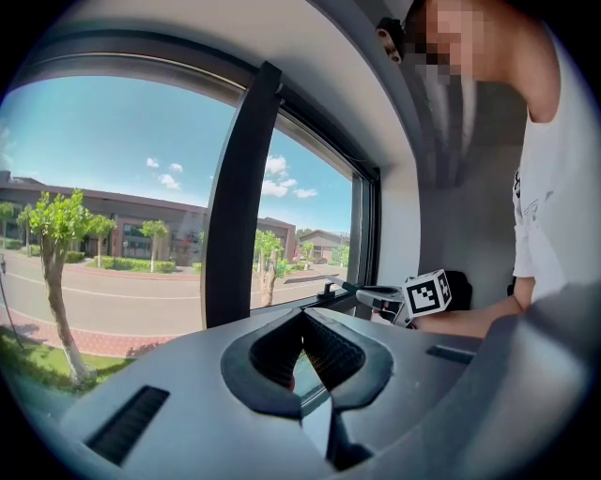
[INFO] the spot at pixel (313, 215) range from camera: 65.2 cm
[INFO] the spot at pixel (328, 191) range from camera: 72.2 cm
[INFO] the spot at pixel (391, 266) range from camera: 83.0 cm
[INFO] the spot at pixel (262, 126) range from camera: 31.6 cm
[INFO] the spot at pixel (381, 163) range from camera: 86.8 cm
